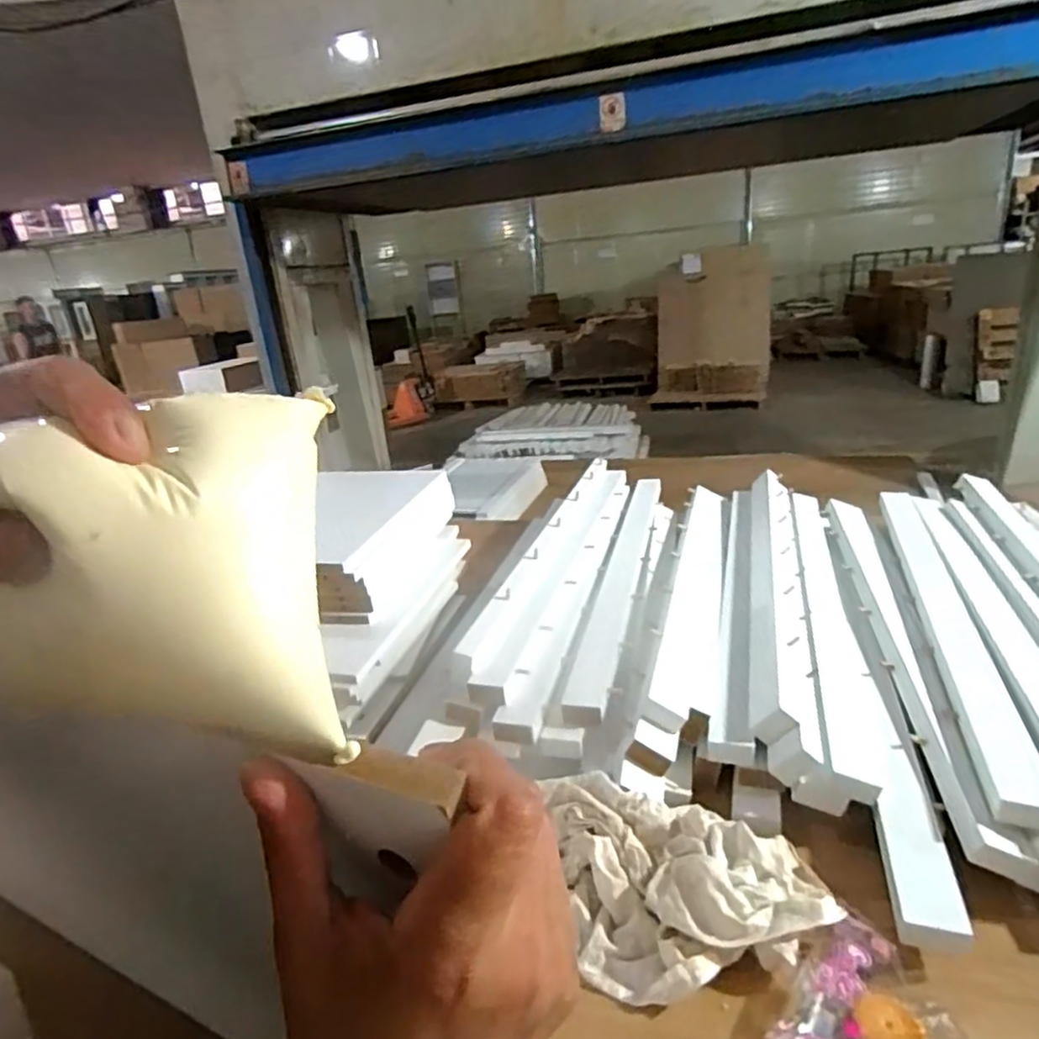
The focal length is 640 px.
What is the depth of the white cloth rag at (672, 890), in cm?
58.4
